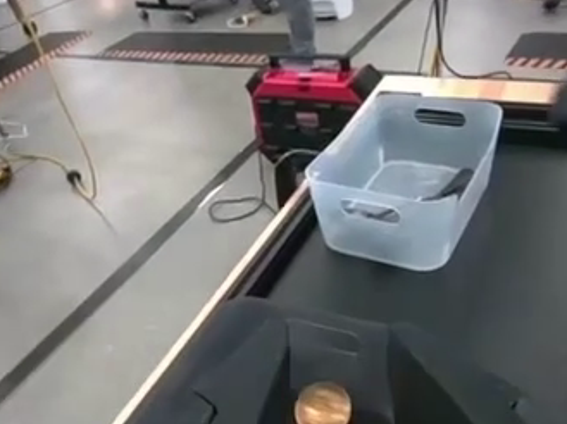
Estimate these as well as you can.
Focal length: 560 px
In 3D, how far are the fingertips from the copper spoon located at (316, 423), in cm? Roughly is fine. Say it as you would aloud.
Twenty-eight centimetres
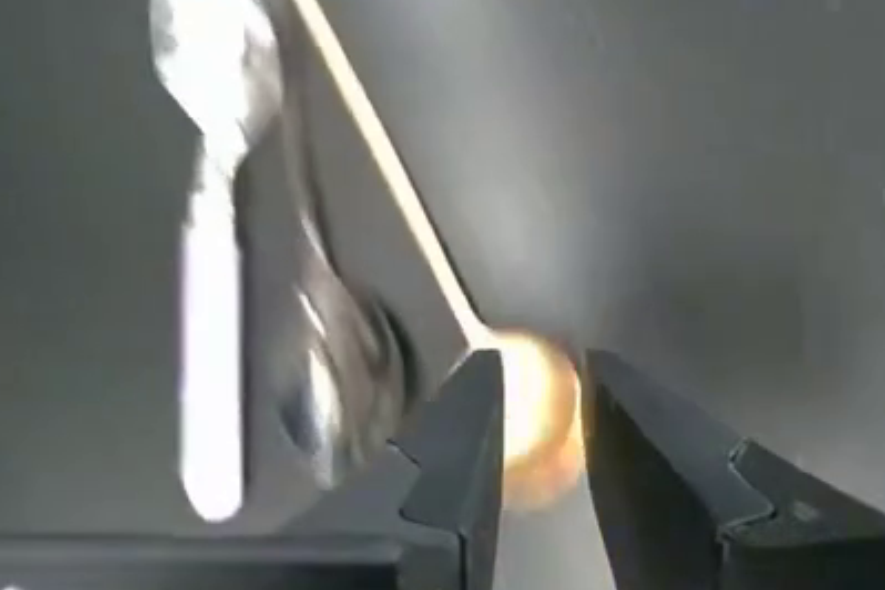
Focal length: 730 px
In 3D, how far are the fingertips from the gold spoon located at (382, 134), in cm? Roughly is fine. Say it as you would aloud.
Thirteen centimetres
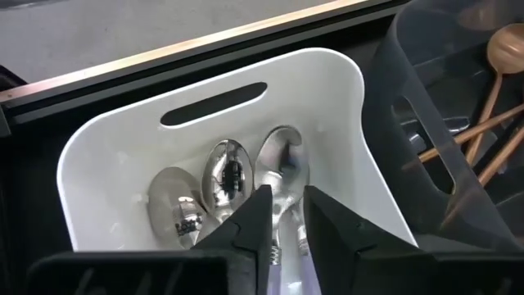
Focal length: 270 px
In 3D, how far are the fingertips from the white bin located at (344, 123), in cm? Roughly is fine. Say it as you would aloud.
Five centimetres
